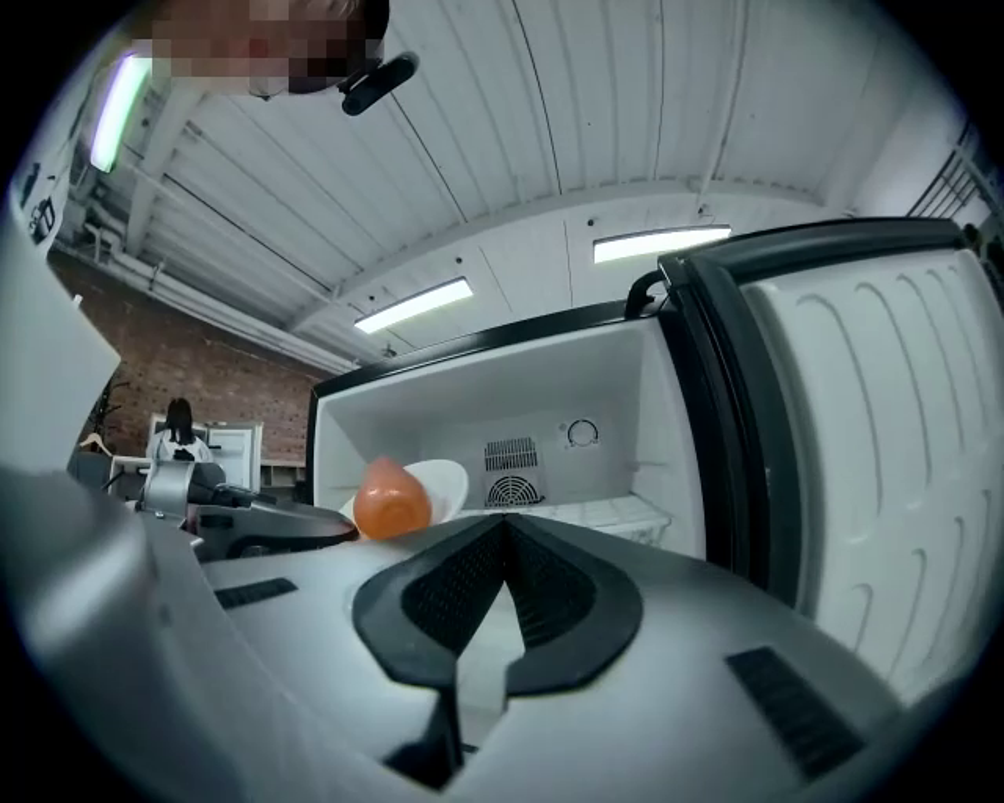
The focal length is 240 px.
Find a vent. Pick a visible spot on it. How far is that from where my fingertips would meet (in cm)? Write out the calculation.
Where the fingertips would meet: pixel (489, 509), depth ~ 10.7 cm
Vent: pixel (510, 491), depth ~ 35.1 cm
Ahead = object depth - fingertip depth = 35.1 - 10.7 = 24.4 cm
Right of the fingertips ~ 1.7 cm
Down from the fingertips ~ 9.1 cm
Straight-line distance = sqrt(ahead**2 + right**2 + down**2) = sqrt(24.4**2 + 1.7**2 + 9.1**2) = 26.1 cm
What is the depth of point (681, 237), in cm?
130.4
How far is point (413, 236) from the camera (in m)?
1.579
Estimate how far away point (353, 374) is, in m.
0.243
